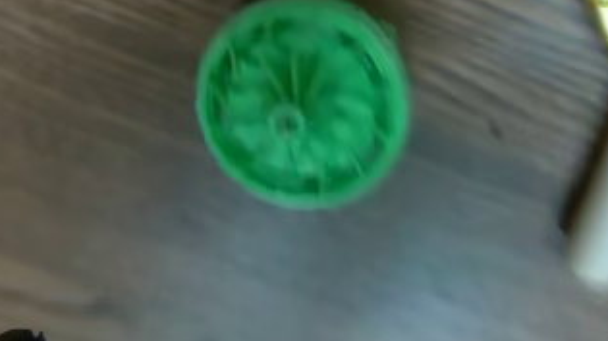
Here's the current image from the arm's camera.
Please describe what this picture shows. The picture is a blurry view of a round green object with internal ribs on a wood-grain surface, with other objects partly visible at the edges.
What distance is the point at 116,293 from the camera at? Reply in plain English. 21.0 centimetres, roughly.
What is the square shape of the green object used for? The green object is round, not square.
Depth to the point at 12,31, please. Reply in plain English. About 17.9 centimetres.
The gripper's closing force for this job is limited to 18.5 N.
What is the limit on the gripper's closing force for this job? 18.5 N
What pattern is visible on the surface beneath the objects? The surface has a streaked wood-grain pattern.
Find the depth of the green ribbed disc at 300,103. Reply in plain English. Its depth is about 14.5 centimetres.
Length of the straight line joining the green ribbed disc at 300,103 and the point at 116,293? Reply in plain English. About 10.4 centimetres apart.
